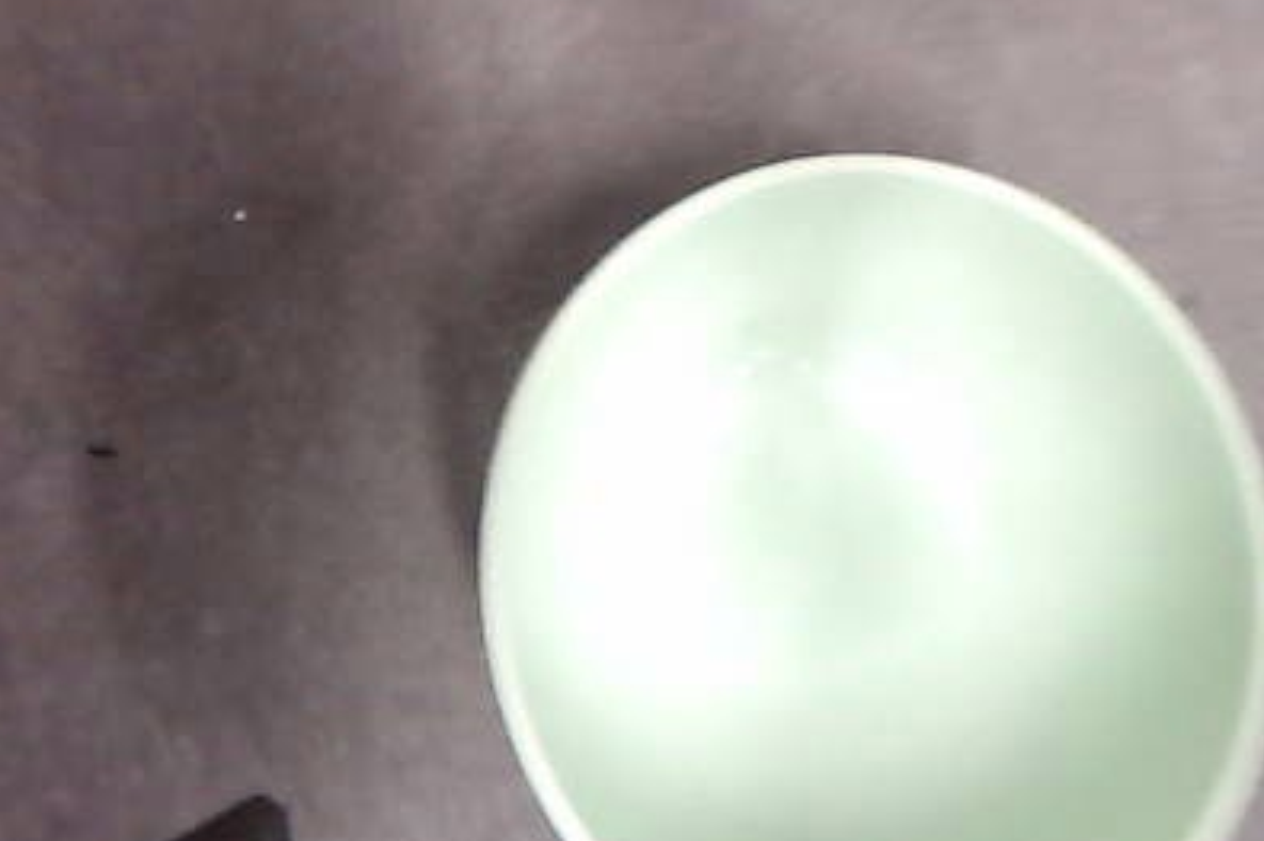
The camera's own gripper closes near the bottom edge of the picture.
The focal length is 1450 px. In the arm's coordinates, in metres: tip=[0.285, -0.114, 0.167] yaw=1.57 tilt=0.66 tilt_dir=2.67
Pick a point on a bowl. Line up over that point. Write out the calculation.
Bowl: at (884, 583)
Spot straight below the gripper: (620, 825)
Offset right in the image ≈ 0.056 m
Offset up in the image ≈ 0.044 m
Image right, in the arm's axes = (cos(yaw), sin(yaw)) = (cos(1.57), sin(1.57)) = (0.001, 1.000)
Image up, in the arm's axes = (-sin(yaw), cos(yaw)) = (-1.000, 0.001)
Move = offset right × image right + offset up × image up = 0.056 × (0.001, 1.000) + 0.044 × (-1.000, 0.001) = (-0.044, 0.056) m
Target = tip + move = (0.285, -0.114) + (-0.044, 0.056) = (0.241, -0.058) m
Distance to move = √((-0.044)² + 0.056²) = 0.071 m
Lined up before moving (within 0.02 m)? 0.071 ≥ 0.02, so no
